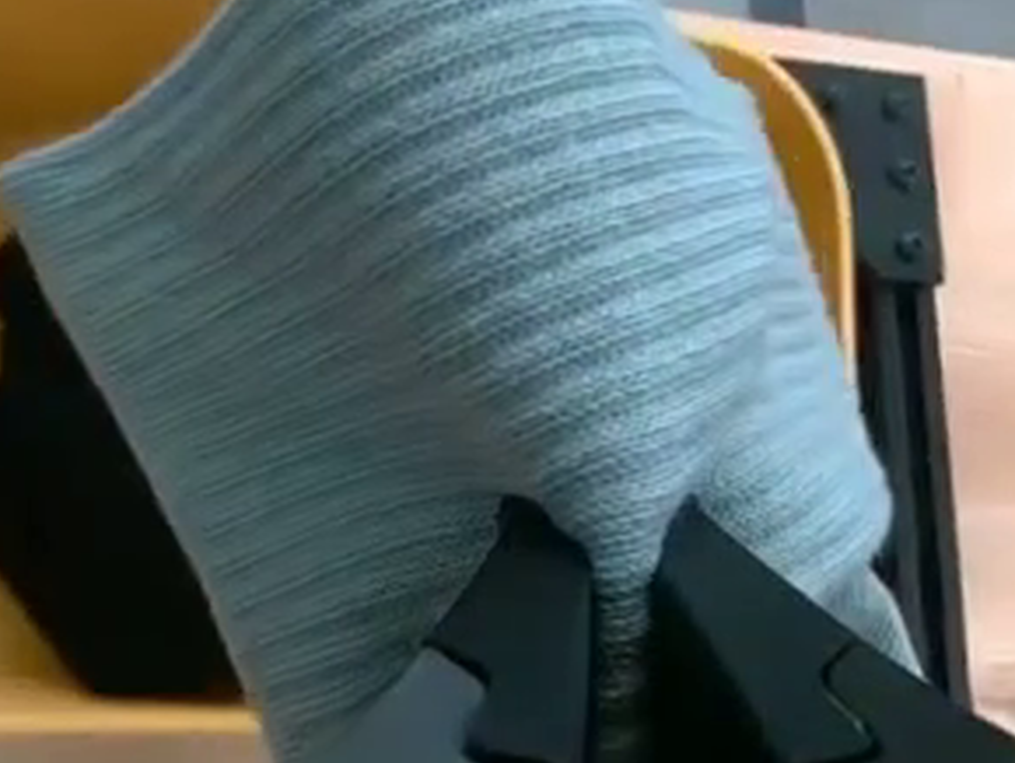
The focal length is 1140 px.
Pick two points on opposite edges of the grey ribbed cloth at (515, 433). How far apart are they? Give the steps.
Actual size ≈ 6.8 cm
Edges: (207, 587), (812, 286)
Size in the image = √((812 − 207)² + (587 − 286)²) = 676 px
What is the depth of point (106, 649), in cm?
24.6
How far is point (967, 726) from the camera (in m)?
0.063
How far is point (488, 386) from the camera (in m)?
0.096
